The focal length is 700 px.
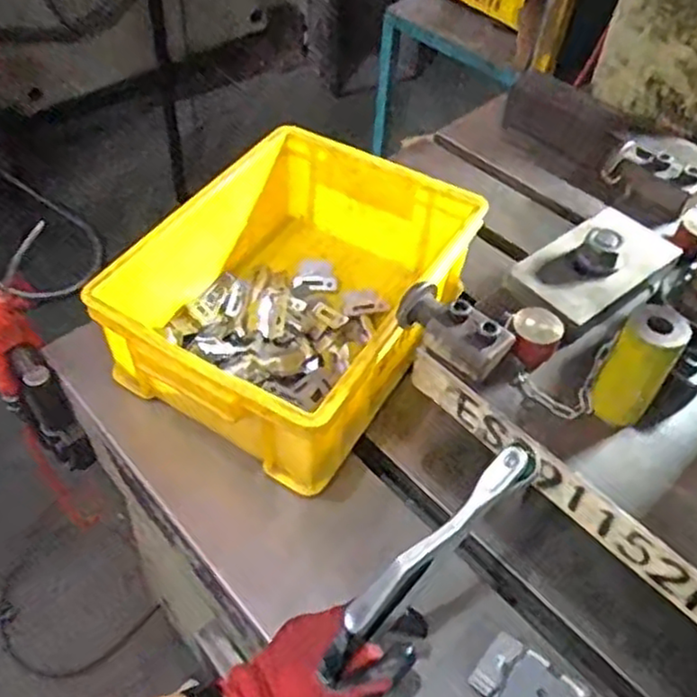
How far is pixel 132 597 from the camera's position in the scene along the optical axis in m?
1.523

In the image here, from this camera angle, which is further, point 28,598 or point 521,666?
point 28,598

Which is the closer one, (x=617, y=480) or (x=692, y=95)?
(x=617, y=480)

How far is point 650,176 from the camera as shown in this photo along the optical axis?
2.377ft

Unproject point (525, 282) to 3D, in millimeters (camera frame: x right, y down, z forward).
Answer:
(153, -58, 618)

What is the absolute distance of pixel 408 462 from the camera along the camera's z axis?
0.679 metres

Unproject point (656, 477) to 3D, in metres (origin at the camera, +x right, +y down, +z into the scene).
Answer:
(0.222, 0.092, 0.534)

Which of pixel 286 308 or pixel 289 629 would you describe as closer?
pixel 289 629

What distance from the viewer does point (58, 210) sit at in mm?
2322

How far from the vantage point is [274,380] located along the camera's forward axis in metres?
0.670

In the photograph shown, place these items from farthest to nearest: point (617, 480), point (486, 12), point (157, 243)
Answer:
point (486, 12) > point (157, 243) > point (617, 480)

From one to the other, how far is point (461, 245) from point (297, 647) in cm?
39.2

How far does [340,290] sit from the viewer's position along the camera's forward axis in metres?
0.803

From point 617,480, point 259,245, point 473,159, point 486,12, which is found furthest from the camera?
point 486,12

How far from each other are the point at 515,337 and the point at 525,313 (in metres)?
0.024

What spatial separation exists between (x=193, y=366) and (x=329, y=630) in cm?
22.4

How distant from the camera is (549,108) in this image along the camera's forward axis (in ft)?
3.362

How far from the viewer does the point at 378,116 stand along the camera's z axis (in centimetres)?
172.5

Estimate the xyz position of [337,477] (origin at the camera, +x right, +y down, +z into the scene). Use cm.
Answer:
(-1.1, 11.7, 65.6)

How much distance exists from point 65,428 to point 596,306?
1.898ft

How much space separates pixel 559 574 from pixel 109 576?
1157mm

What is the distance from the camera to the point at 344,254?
2.748ft

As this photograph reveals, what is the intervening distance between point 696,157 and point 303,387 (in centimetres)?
60.1
